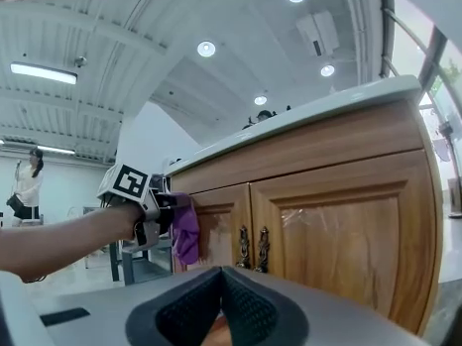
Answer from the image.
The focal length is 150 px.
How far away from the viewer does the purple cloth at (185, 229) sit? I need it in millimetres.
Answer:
344 mm
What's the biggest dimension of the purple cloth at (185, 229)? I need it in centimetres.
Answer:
14.3 cm
